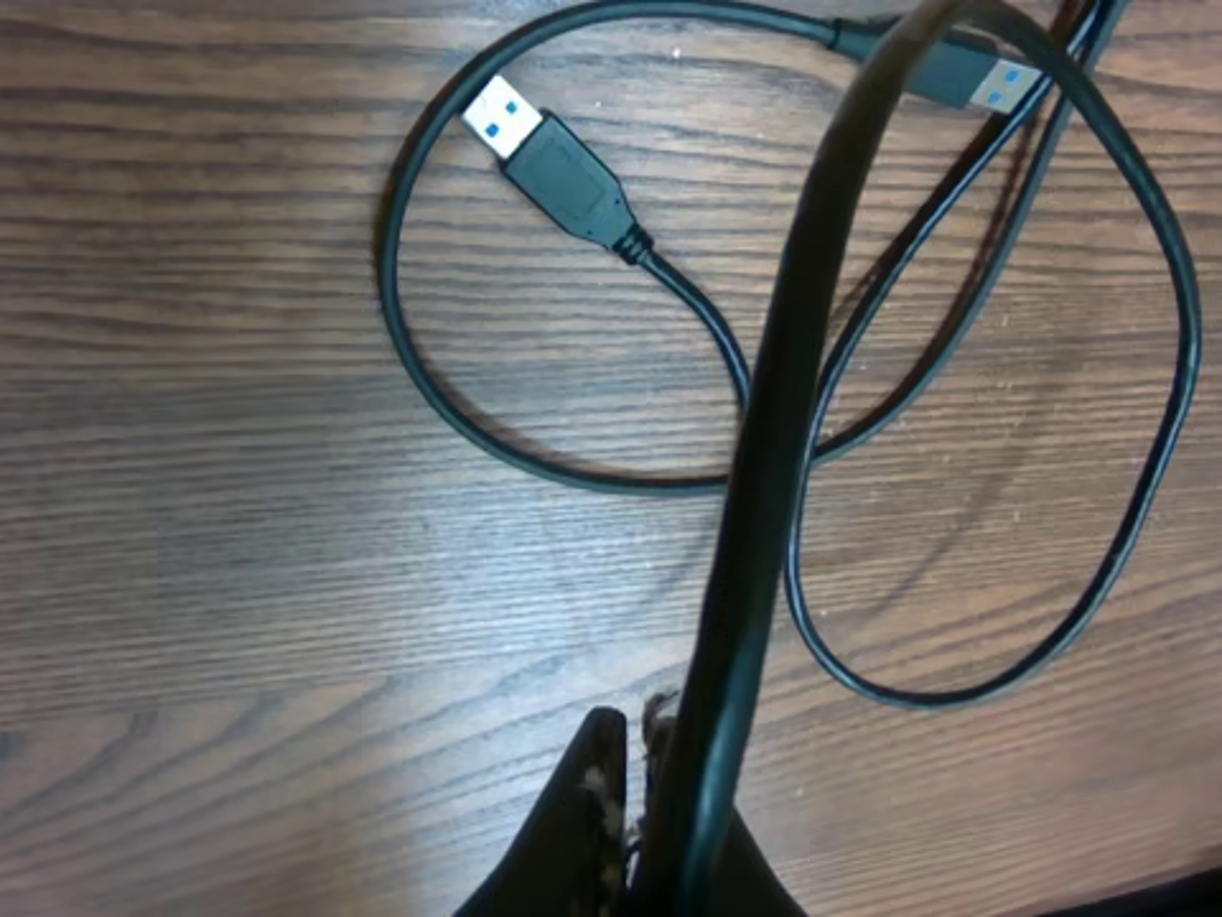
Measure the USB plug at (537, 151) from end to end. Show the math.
Real size ~ 4.7 cm
Edge pixels: (479, 93), (641, 255)
Size in the image = sqrt((641 - 479)**2 + (255 - 93)**2) = 229 px
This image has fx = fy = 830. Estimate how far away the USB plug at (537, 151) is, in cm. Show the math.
Depth = focal length * real size / size in the image = 830 * 4.7 / 229 = 17.0 cm
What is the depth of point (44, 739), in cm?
21.3
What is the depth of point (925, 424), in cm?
23.5
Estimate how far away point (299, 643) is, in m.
0.22
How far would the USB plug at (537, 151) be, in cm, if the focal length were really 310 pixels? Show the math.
Depth = focal length * real size / size in the image = 310 * 4.7 / 229 = 6.4 cm
